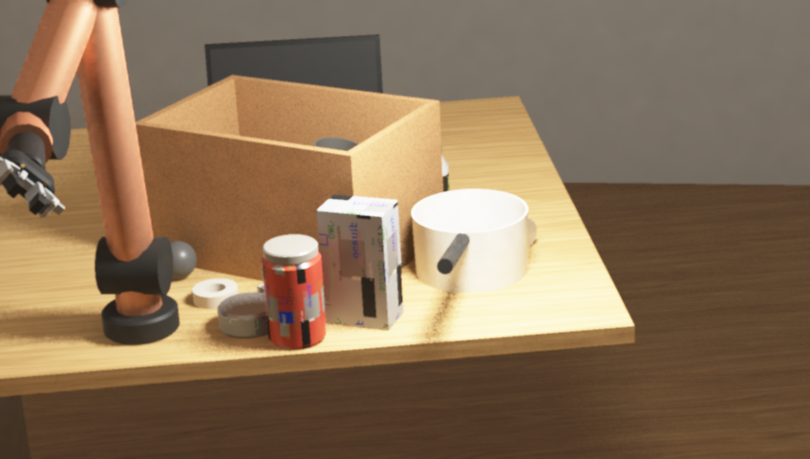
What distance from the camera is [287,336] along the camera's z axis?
2.244 metres

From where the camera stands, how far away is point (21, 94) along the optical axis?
6.748 feet

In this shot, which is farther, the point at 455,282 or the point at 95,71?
the point at 455,282

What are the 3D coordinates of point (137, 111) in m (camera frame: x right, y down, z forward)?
(-0.809, -0.356, 5.036)

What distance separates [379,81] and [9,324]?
886 millimetres

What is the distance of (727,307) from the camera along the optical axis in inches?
159.98

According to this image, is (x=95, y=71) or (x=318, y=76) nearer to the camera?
(x=95, y=71)

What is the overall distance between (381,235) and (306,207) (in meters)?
0.183

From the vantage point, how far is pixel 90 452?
3.556 meters

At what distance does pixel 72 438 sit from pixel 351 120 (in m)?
1.356

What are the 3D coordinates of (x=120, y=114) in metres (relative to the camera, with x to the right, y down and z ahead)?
(-0.368, -0.149, 2.163)

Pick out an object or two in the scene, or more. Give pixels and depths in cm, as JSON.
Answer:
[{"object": "pot", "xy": [477, 251], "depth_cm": 237.2}, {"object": "jar", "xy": [293, 292], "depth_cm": 221.9}]

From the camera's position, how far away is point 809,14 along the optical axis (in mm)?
4601

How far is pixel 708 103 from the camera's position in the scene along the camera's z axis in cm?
474.4

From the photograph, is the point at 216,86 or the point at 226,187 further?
the point at 216,86

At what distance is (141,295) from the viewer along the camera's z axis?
7.506 feet

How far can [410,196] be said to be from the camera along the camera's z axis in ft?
8.142

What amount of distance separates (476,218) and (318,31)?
94.91 inches
